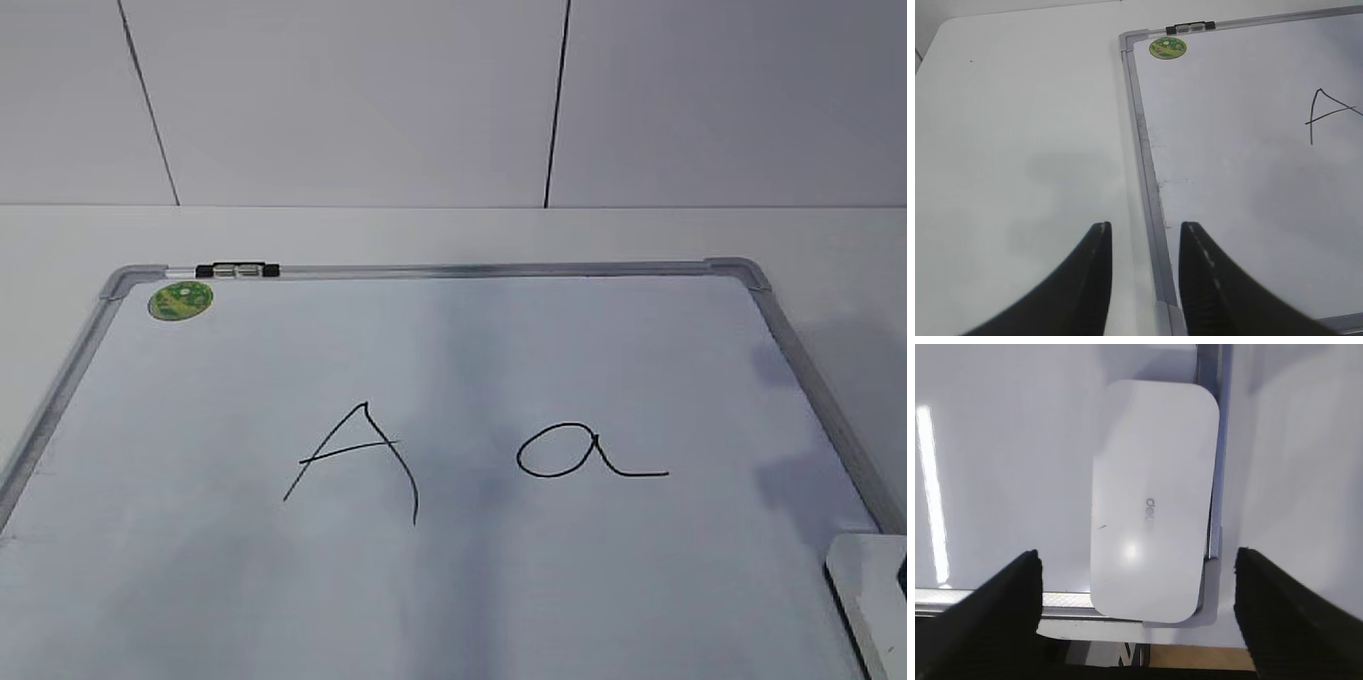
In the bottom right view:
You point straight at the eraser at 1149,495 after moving 0.008 metres right and 0.003 metres up.
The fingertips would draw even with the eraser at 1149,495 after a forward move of 0.060 metres.
